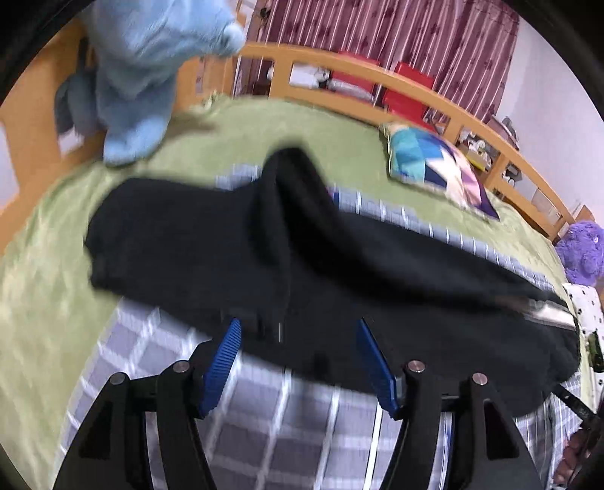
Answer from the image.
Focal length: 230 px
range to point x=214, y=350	0.08 meters.
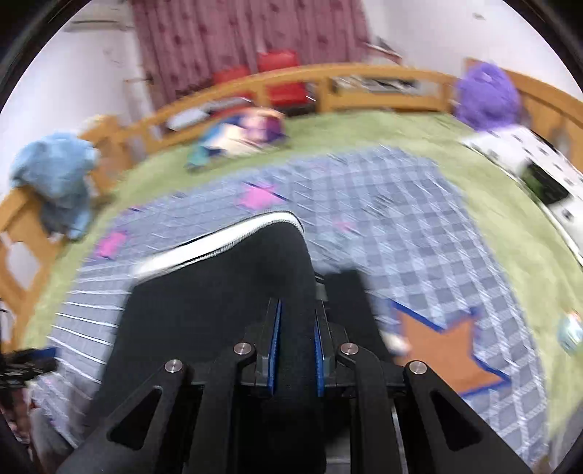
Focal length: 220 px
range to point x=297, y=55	1.53 meters.
